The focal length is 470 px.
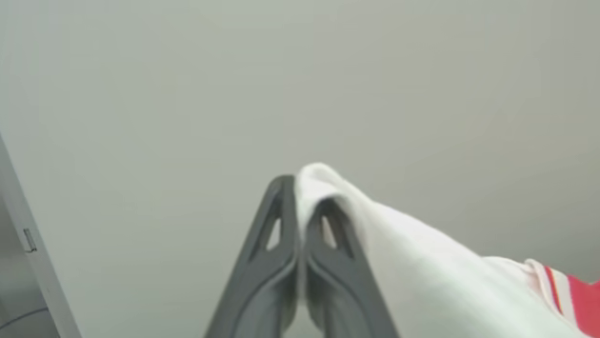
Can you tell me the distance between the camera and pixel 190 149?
57.4 centimetres

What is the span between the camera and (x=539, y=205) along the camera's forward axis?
0.66m

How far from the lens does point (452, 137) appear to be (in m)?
0.61

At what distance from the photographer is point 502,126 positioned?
61.0 centimetres

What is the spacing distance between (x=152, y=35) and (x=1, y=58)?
0.575ft

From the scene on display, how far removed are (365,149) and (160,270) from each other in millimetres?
322

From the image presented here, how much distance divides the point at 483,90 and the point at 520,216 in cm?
19.7

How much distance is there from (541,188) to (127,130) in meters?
0.56

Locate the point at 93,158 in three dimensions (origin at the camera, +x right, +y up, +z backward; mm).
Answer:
(-255, 13, -564)

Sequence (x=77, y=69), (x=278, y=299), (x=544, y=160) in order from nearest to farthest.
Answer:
1. (x=278, y=299)
2. (x=77, y=69)
3. (x=544, y=160)

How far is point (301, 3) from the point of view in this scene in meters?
0.53

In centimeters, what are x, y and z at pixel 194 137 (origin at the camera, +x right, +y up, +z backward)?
(-13.0, 3.9, -57.0)

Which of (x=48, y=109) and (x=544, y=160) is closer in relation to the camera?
(x=48, y=109)

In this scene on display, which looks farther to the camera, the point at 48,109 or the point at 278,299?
the point at 48,109

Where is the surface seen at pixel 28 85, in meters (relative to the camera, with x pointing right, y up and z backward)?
(-0.317, 0.098, -0.524)

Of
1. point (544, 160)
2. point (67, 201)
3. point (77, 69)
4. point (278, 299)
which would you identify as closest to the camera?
point (278, 299)

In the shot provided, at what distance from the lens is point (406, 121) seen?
0.59 m

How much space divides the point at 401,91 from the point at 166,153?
302 millimetres

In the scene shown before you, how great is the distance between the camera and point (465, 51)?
570mm

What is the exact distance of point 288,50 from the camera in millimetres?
545

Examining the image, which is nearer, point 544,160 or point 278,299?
point 278,299

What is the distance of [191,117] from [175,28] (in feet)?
0.35

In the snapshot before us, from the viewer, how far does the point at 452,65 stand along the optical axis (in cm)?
57.4
